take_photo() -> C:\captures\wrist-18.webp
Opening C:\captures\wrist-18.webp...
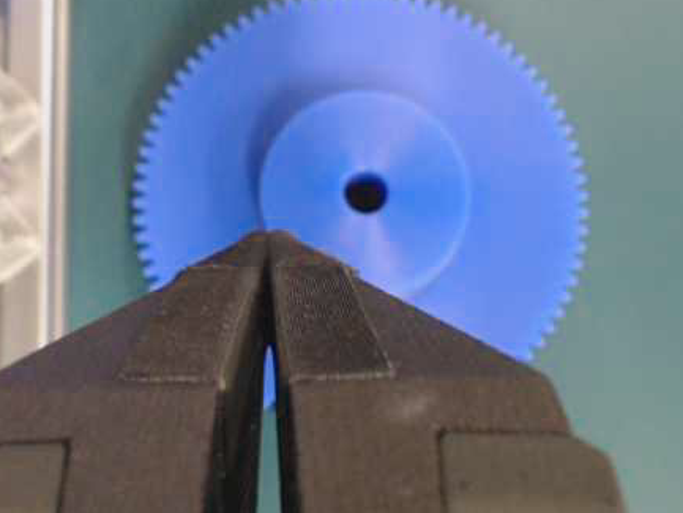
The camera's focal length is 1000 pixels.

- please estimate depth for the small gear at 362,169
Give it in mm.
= 272
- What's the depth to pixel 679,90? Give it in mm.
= 307
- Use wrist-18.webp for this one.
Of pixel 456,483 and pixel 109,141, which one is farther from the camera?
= pixel 109,141
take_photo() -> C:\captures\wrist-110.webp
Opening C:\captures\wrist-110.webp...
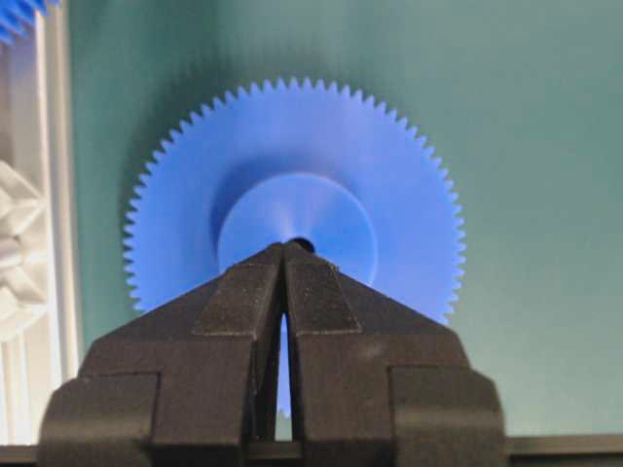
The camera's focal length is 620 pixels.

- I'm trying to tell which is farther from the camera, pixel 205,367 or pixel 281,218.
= pixel 281,218
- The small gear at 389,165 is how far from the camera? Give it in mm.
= 230
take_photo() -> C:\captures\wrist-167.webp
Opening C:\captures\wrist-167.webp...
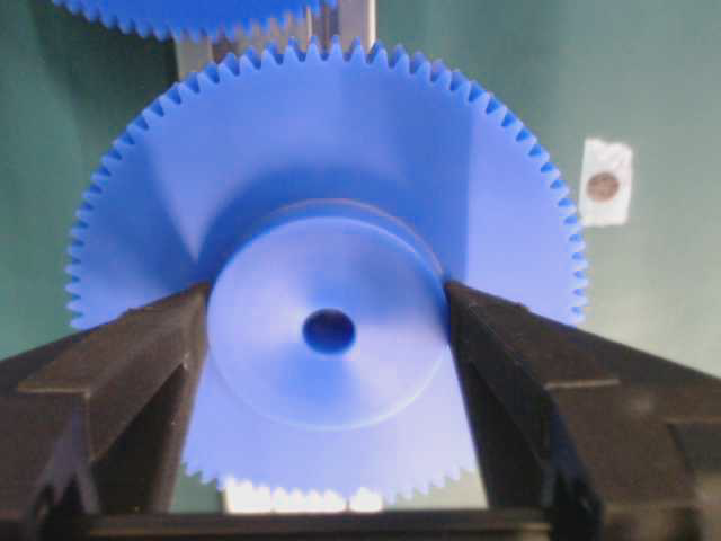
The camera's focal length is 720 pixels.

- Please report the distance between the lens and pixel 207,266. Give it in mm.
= 164
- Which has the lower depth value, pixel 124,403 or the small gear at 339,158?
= pixel 124,403
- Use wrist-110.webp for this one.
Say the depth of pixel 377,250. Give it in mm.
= 226
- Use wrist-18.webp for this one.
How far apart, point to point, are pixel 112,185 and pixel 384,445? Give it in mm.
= 212
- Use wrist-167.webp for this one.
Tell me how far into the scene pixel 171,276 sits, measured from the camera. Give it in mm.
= 166
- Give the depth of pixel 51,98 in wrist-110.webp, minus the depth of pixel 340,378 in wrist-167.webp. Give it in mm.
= 58
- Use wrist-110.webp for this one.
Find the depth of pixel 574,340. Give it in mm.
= 252
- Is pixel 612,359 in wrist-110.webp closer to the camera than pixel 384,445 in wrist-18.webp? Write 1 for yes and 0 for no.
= 0
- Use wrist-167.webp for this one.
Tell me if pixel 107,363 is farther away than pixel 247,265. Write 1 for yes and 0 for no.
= 0
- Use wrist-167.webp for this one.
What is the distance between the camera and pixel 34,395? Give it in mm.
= 95
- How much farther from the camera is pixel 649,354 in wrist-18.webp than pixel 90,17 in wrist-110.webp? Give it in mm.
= 60
